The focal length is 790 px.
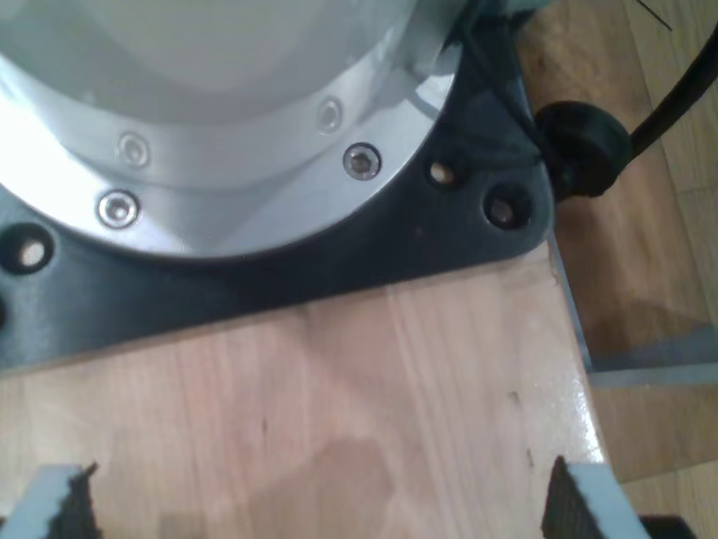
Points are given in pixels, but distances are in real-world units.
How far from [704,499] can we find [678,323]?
0.235 meters

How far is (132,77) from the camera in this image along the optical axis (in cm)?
8.9

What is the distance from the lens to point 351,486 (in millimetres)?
183

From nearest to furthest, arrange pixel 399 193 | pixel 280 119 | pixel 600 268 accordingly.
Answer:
pixel 280 119
pixel 399 193
pixel 600 268

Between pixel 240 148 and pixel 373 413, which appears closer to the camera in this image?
pixel 240 148

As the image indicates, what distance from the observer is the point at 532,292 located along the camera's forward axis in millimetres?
194

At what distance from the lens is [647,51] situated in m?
1.167

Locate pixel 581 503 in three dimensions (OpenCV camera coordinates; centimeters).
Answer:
(3.1, 3.3, 11.3)

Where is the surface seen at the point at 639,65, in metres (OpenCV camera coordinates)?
(0.405, -0.295, 1.163)

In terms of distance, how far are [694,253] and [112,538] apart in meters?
1.082

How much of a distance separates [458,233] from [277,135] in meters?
0.083

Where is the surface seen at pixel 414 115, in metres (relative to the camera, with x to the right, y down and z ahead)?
(0.012, -0.034, 0.173)

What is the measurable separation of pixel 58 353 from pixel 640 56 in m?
1.146

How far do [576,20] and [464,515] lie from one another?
1099 millimetres

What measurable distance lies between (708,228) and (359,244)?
1075 mm

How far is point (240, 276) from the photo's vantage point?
0.545ft

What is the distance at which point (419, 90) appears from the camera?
157mm

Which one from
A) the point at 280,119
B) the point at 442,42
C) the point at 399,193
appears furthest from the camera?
the point at 399,193

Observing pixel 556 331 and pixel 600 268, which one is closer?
pixel 556 331

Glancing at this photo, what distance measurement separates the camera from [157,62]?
86 mm

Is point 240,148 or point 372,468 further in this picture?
point 372,468

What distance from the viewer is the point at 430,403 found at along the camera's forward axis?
7.39 inches

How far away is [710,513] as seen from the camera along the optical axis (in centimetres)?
106.5
